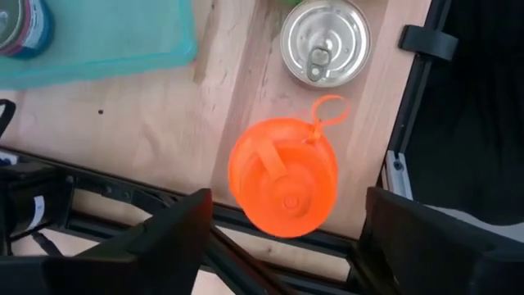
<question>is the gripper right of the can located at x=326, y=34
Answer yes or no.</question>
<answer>no</answer>
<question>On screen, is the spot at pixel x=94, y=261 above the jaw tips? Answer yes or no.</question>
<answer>no</answer>
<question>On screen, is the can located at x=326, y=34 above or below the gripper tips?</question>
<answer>above</answer>
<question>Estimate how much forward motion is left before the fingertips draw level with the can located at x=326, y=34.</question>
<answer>0.176 m</answer>
